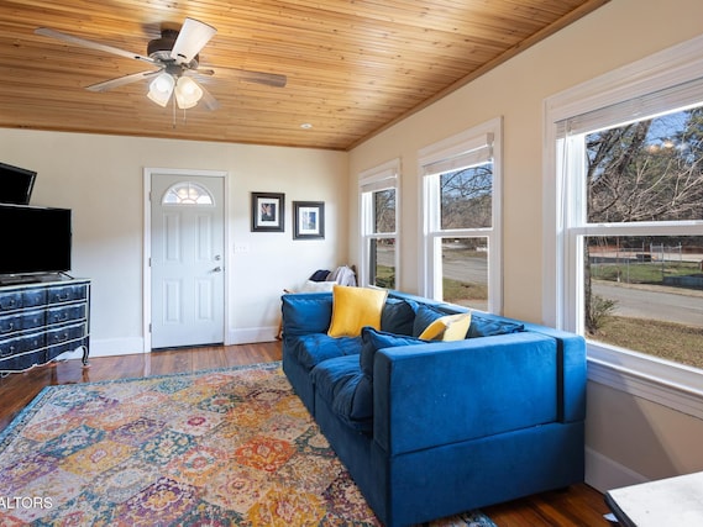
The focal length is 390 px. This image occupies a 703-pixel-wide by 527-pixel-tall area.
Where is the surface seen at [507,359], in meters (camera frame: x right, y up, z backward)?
(0.68, -0.43, -1.77)

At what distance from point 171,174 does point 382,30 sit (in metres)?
3.05

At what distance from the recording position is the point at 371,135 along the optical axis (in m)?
4.38

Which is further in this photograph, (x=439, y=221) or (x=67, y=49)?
(x=439, y=221)

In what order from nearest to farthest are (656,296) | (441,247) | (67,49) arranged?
(656,296) < (67,49) < (441,247)

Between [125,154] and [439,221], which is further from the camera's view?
[125,154]

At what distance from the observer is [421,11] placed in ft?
6.79

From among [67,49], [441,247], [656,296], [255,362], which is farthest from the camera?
[255,362]

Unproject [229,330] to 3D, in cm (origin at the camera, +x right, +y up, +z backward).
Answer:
(-146, -79, -461)

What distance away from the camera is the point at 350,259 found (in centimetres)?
507

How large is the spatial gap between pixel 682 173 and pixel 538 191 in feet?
2.17

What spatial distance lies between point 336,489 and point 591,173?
2.10 m

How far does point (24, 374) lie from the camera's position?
3544 millimetres

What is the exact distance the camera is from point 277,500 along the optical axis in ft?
6.05

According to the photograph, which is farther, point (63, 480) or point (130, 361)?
point (130, 361)

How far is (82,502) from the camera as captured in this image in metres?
1.80

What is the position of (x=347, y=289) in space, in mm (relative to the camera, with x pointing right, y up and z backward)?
(-35, -207, -3132)

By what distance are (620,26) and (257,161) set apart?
3.70 m

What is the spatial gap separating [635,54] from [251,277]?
3976 mm

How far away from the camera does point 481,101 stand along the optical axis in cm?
275

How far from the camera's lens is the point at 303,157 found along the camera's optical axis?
4.90m

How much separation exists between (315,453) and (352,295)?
3.96 ft

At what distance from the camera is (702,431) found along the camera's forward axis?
162 centimetres
